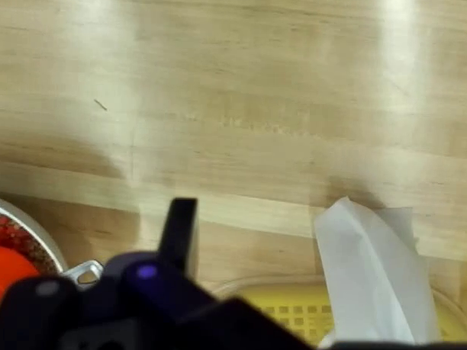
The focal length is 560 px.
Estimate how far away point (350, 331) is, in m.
0.36
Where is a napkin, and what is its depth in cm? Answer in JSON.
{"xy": [371, 271], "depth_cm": 36.6}
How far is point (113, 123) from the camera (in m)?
0.41
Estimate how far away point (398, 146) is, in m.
0.40
